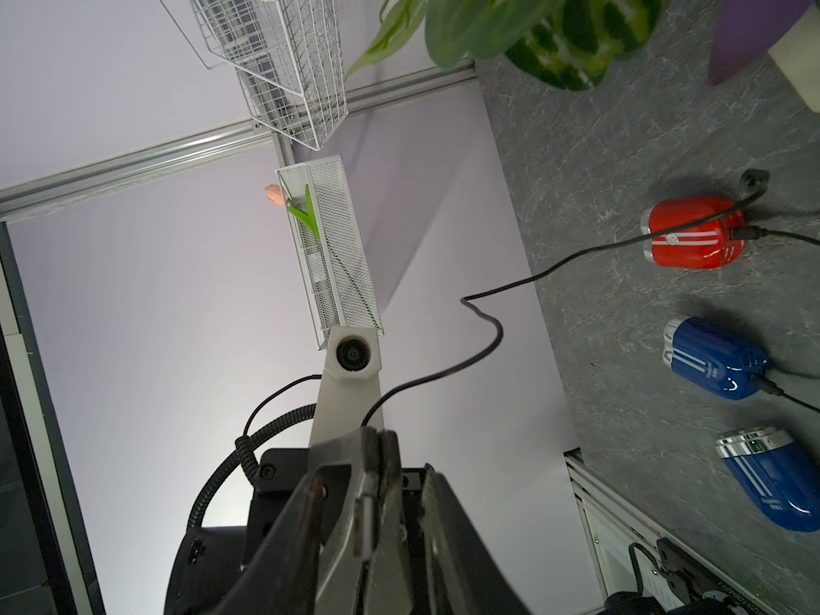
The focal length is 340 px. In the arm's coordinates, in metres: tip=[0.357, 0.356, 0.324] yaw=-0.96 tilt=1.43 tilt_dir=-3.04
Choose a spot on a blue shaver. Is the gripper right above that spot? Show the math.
Blue shaver: pixel (775, 472)
Where the gripper would land: right of the image
Gap right in the image ≈ 0.146 m, after correcting for the viewing angle (in raw pixels, the point is left of the landing spot)
Gap up in the image ≈ -0.177 m
Image right, in the arm's axes = (cos(yaw), sin(yaw)) = (cos(-0.96), sin(-0.96)) = (0.574, -0.819)
Image up, in the arm's axes = (-sin(yaw), cos(yaw)) = (0.819, 0.574)
Move = gap right × image right + gap up × image up = 0.146 × (0.574, -0.819) + (-0.177) × (0.819, 0.574) = (-0.061, -0.221) m
New position = tip + move = (0.357, 0.356) + (-0.061, -0.221) = (0.296, 0.135) m
Distance to move = √((-0.061)² + (-0.221)²) = 0.229 m
Lined up (within 0.02 m)? 0.229 ≥ 0.02, so no
